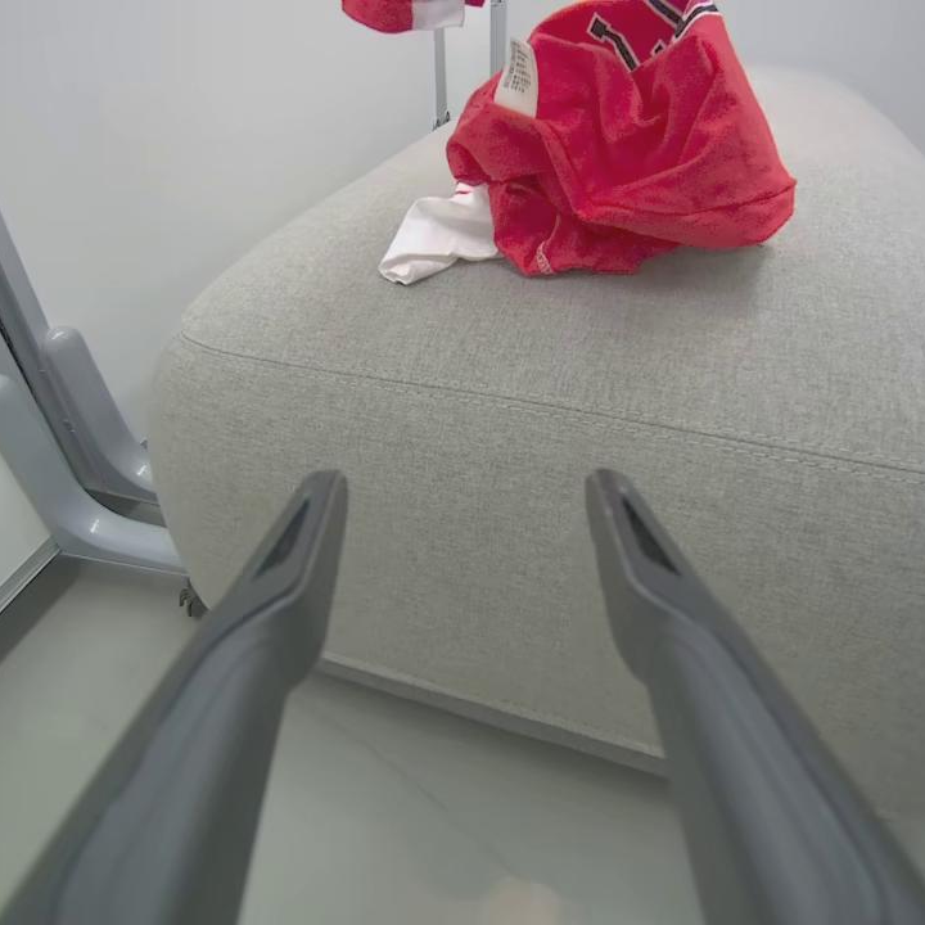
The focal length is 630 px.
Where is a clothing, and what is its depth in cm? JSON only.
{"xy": [630, 152], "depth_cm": 29.3}
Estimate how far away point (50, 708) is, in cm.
53.8
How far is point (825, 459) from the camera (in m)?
0.264
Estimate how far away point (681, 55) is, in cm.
26.9
